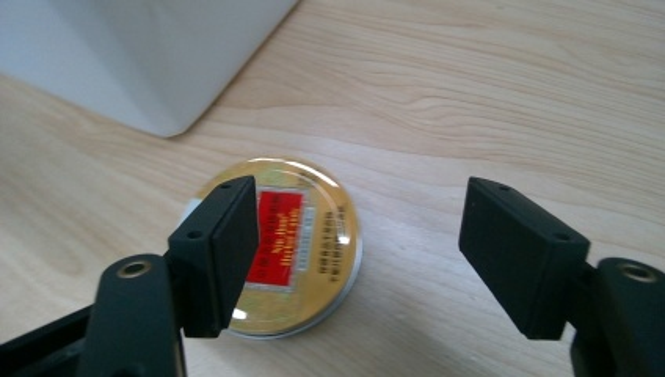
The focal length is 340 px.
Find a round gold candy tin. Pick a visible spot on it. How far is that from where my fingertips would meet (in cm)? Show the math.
Where the fingertips would meet: at (358, 208), depth ≈ 11.2 cm
Round gold candy tin: at (303, 270), depth ≈ 12.2 cm
Ahead = object depth − fingertip depth = 12.2 − 11.2 = 1.0 cm
Right of the fingertips ≈ -1.9 cm
Down from the fingertips ≈ 2.3 cm
Straight-line distance = √(ahead² + right² + down²) = √(1.0² + (-1.9)² + 2.3²) = 3.1 cm
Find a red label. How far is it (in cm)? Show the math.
Location: (279, 203)
Edge pixels: (269, 283), (282, 193)
Span in pixels = √((282 − 269)² + (283 − 193)²) = 91 px
True span ≈ 3.5 cm
Distance = focal length × true span / span in pixels = 340 × 3.5 / 91 = 13.1 cm
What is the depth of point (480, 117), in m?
0.178
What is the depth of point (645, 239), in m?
0.143
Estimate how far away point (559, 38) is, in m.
0.203
